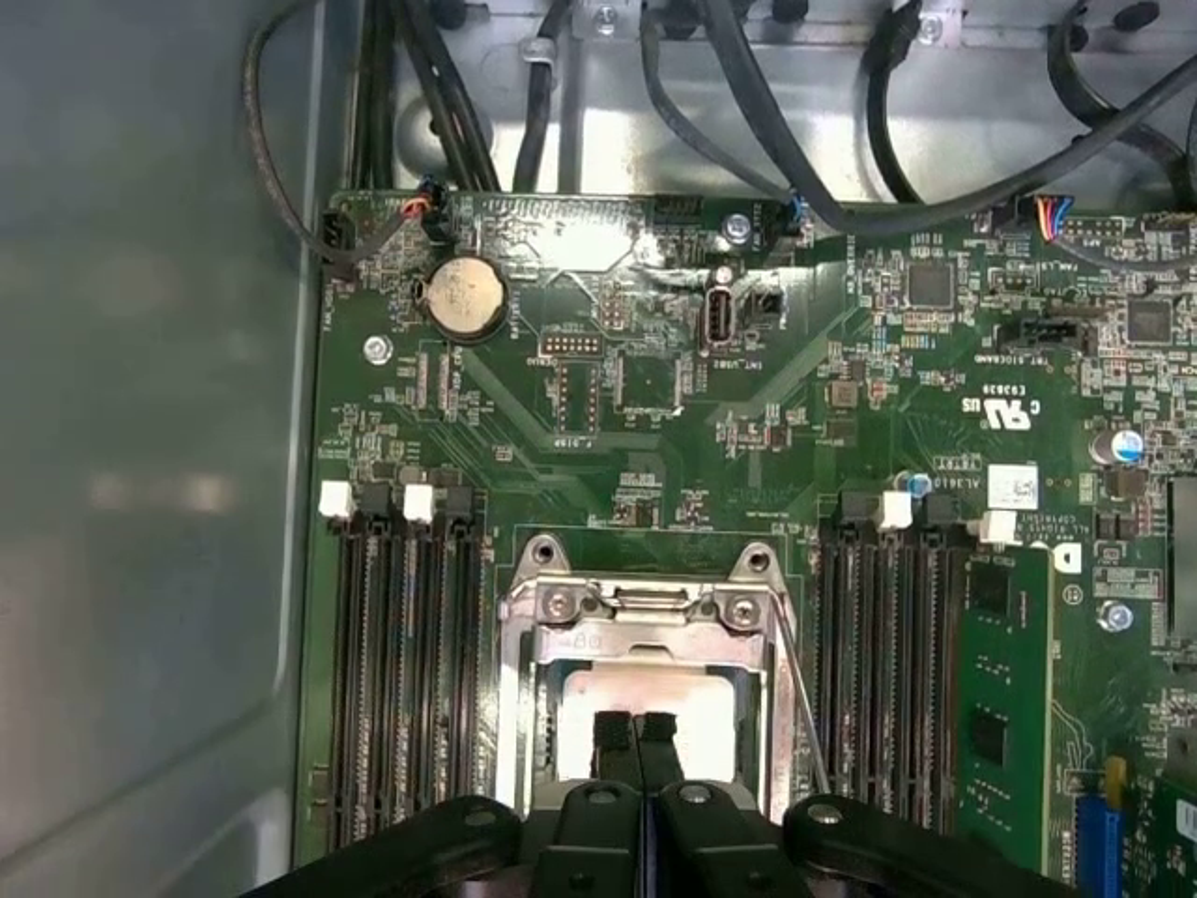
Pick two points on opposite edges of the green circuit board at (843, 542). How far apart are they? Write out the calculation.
Real size: about 22.2 cm
Edges: (313, 523), (1167, 555)
Size in pixels = sqrt((1167 - 313)^2 + (555 - 523)^2) = 855 px
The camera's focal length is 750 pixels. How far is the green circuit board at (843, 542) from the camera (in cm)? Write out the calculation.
Depth = focal length * real size / size in pixels = 750 * 22.2 / 855 = 19.5 cm
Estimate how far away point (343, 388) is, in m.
0.197
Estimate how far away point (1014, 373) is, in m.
0.194
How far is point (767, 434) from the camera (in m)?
0.194
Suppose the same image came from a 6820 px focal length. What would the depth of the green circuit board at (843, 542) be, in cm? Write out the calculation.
Depth = focal length * real size / size in pixels = 6820 * 22.2 / 855 = 177.1 cm
